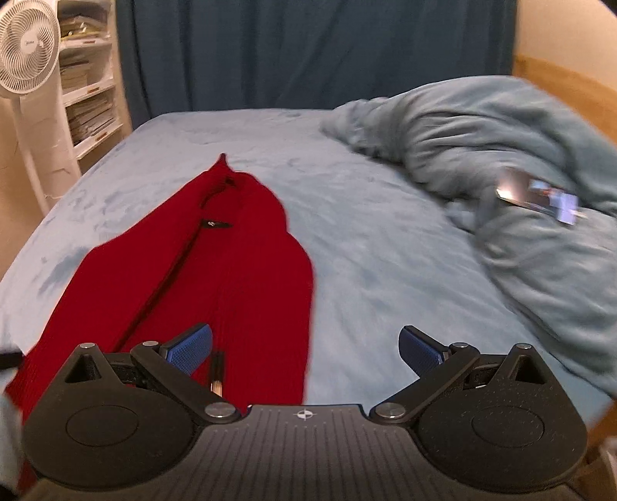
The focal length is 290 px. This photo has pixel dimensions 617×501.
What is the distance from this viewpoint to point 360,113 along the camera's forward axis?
32.74 inches

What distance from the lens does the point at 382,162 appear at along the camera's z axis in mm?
801

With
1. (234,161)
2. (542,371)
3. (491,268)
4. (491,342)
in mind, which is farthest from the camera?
(234,161)

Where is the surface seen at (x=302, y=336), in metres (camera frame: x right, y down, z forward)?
(-0.005, 0.091, 0.337)

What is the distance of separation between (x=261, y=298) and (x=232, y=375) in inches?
4.26

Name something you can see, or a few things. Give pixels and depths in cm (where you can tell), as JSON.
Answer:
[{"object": "crumpled blue blanket", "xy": [501, 162], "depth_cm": 42.0}, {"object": "white fan", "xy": [27, 62]}, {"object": "dark curtain", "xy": [309, 54], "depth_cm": 109.7}, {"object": "cardigan", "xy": [239, 266], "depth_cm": 39.2}, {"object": "phone", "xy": [540, 195], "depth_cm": 37.2}]

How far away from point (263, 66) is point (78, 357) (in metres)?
1.453

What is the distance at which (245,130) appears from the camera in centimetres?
100.0

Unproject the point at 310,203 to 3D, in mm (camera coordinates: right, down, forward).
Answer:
(7, -116, 588)

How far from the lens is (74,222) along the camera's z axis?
19.83 inches

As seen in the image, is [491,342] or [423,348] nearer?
[423,348]

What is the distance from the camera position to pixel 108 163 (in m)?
0.771

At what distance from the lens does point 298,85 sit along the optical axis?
3.971 ft

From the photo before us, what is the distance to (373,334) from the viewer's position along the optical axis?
0.354 metres

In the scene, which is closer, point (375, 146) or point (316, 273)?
point (316, 273)

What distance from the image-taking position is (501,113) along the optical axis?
47.2cm

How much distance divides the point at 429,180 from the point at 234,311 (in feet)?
1.773

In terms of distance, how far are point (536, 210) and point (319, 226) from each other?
0.396 meters
